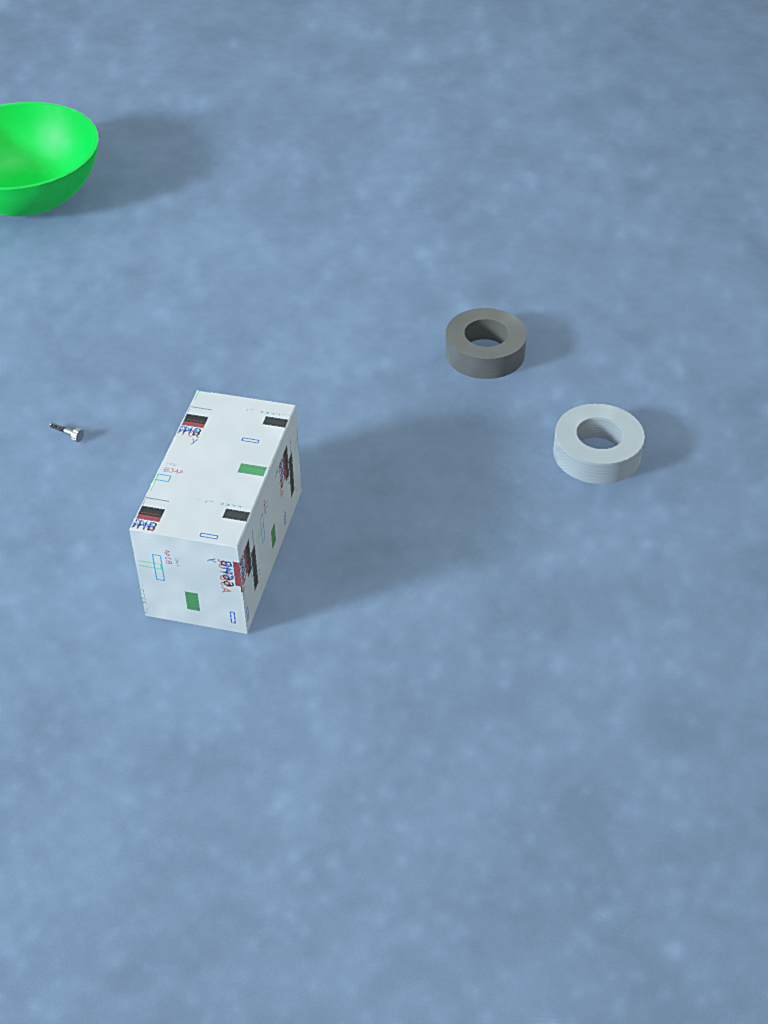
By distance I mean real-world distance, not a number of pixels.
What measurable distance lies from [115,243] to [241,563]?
0.430m

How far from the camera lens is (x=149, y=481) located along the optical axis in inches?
38.46

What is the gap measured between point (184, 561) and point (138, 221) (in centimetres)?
44.2

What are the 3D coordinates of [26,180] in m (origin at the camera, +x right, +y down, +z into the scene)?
(-0.302, -0.280, 1.225)

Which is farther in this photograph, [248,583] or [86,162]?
[86,162]

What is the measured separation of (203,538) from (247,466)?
0.063 m

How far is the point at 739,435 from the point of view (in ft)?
3.303

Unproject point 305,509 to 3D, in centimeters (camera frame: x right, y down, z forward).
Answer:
(-5.2, -0.2, 95.8)

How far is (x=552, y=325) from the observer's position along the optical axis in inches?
43.01

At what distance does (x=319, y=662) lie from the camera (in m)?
0.868

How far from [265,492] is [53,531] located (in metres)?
0.164

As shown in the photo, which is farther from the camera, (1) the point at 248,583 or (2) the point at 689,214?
(2) the point at 689,214

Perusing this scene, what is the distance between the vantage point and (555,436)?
0.983 meters

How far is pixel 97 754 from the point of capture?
82.3 cm

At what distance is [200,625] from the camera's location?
35.00 inches

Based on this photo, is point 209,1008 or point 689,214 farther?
point 689,214

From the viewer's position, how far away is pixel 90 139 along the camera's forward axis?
47.52 inches

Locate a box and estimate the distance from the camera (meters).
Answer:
(218,511), 0.847 meters
